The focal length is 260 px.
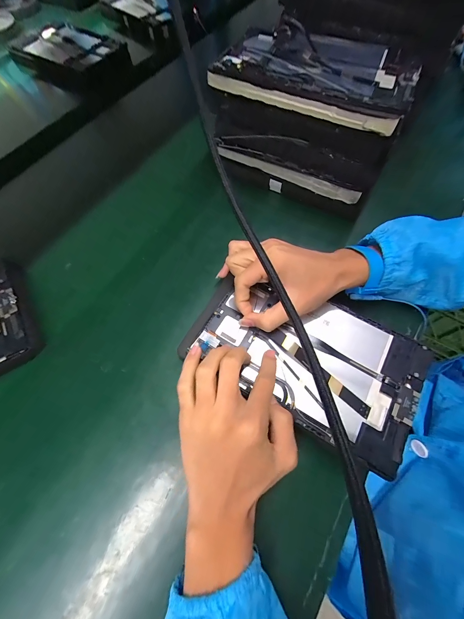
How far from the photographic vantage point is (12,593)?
0.235m

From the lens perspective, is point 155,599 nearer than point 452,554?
No

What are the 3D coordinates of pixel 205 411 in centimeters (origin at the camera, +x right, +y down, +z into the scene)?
(-2.3, 8.9, 22.7)

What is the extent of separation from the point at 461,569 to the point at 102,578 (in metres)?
0.307

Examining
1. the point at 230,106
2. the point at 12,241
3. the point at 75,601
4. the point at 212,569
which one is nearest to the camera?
the point at 212,569

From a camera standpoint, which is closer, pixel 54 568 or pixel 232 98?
pixel 54 568

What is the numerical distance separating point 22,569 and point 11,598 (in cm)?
2.0

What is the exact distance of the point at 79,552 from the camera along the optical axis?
24.8cm

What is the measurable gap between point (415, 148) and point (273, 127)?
43.6cm

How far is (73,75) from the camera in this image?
0.564 meters

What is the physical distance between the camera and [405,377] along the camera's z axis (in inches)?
11.14

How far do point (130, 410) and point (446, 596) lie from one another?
313 millimetres

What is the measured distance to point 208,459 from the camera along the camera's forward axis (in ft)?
0.735

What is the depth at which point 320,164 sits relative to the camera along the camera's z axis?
1.173 feet

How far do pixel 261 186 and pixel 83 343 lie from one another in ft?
1.186

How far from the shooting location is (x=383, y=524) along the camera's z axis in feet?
0.952

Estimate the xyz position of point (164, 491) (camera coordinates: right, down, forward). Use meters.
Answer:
(-0.070, 0.188, 0.267)

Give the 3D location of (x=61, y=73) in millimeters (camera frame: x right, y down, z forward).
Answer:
(-372, -516, 564)

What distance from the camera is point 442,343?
2.523ft

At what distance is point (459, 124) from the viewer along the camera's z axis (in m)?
0.536

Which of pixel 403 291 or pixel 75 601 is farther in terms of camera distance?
pixel 403 291

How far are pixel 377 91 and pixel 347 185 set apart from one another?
10.1cm

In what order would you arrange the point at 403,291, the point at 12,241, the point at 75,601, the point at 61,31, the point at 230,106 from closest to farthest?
the point at 75,601, the point at 403,291, the point at 230,106, the point at 61,31, the point at 12,241
